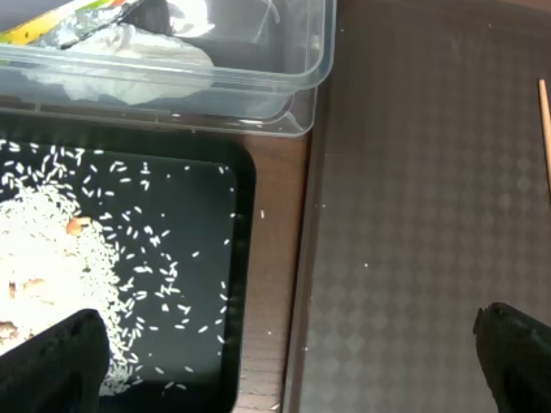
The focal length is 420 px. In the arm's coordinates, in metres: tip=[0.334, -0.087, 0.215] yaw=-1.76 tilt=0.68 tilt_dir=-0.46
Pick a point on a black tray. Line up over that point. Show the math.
Black tray: pixel (197, 202)
Spot straight below the gripper: (224, 282)
Offset right in the picture ≈ -0.022 m
Offset up in the picture ≈ 0.057 m
Picture right, in the arm's axes = (cos(yaw), sin(yaw)) = (cos(-1.76), sin(-1.76)) = (-0.188, -0.982)
Picture up, in the arm's axes = (-sin(yaw), cos(yaw)) = (0.982, -0.188)
Move = offset right × picture right + offset up × picture up = -0.022 × (-0.188, -0.982) + 0.057 × (0.982, -0.188) = (0.060, 0.011) m
Goal = tip + move = (0.334, -0.087) + (0.060, 0.011) = (0.394, -0.076) m
Distance to move = √(0.060² + 0.011²) = 0.061 m
Lined up before the move (within 0.02 m)? 0.061 ≥ 0.02, so no
